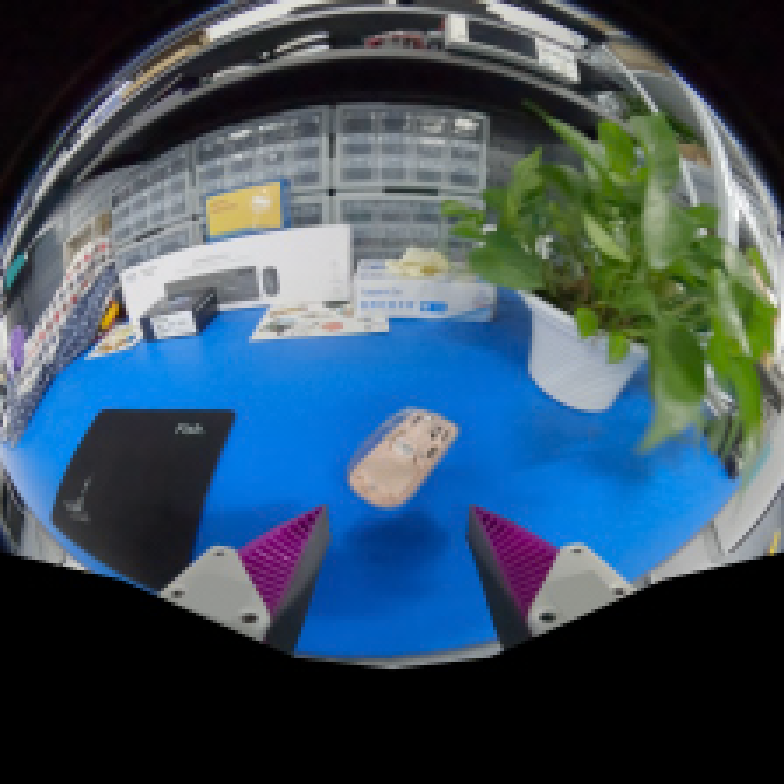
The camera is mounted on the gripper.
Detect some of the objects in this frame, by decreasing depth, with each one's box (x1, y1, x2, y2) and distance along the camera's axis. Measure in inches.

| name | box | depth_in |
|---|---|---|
| clear plastic drawer organizer | [332, 192, 476, 262] | 20.3 |
| sticker sheet | [252, 301, 388, 343] | 19.0 |
| blue and white box | [354, 259, 497, 322] | 17.9 |
| small black box | [140, 287, 217, 343] | 16.5 |
| clear plastic drawer organizer | [332, 105, 490, 192] | 16.1 |
| yellow box | [206, 182, 290, 238] | 16.1 |
| beige computer mouse | [350, 410, 458, 508] | 9.9 |

